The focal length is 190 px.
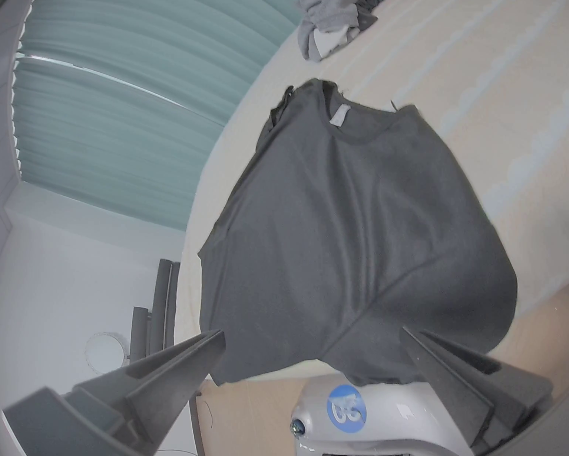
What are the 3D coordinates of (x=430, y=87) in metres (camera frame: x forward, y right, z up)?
(0.136, 0.145, 0.148)

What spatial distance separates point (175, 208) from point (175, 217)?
0.16 metres

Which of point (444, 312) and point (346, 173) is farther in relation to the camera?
point (346, 173)

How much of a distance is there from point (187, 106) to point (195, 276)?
150.4 centimetres

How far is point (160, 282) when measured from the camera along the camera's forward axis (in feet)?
6.66

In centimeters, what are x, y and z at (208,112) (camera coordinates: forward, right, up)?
(148.9, -67.3, 99.6)

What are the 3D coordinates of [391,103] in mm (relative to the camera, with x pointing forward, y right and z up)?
(175, 117, 144)

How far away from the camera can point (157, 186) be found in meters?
1.97

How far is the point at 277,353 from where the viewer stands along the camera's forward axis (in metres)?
0.22

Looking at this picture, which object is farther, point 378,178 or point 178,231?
point 178,231

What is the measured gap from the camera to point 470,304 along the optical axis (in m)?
0.08

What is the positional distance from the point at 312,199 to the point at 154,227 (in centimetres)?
273.3

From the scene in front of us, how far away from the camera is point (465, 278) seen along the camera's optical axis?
0.274 ft

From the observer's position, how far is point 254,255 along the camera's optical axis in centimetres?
31.9

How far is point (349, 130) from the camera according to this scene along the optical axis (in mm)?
208

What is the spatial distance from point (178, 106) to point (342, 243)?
187.8 centimetres

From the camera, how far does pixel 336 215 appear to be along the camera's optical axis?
0.616 feet

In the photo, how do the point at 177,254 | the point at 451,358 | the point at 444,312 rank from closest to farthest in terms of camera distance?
1. the point at 451,358
2. the point at 444,312
3. the point at 177,254

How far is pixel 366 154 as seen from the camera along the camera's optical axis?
177mm

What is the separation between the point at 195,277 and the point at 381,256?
69.1cm

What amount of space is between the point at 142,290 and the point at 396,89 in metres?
2.69

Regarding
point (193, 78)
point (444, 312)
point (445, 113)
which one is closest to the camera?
point (444, 312)

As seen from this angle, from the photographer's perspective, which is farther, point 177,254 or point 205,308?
point 177,254
